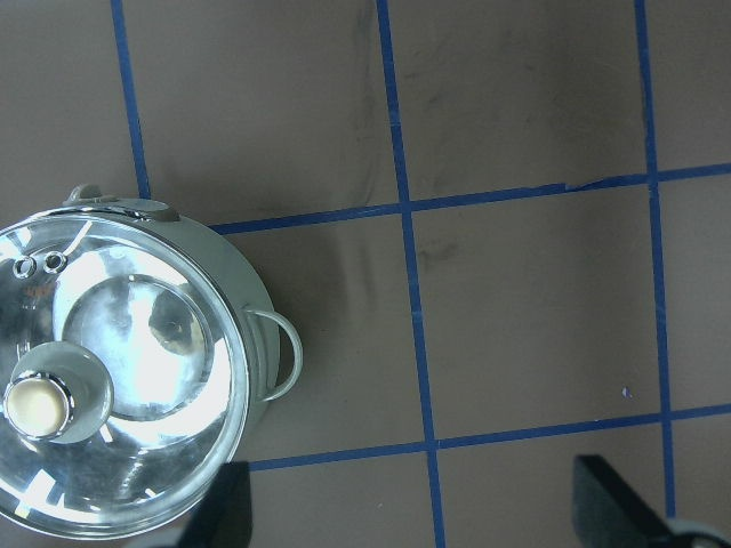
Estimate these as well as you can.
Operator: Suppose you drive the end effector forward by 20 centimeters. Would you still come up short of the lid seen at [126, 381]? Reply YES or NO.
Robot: YES.
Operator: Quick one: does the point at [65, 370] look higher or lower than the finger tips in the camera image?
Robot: Higher.
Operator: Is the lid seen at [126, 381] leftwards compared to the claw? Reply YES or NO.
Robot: YES.
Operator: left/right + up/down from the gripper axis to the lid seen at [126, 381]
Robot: Left: 20.6 centimeters; down: 5.2 centimeters.
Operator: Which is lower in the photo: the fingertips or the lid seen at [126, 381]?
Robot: The fingertips.
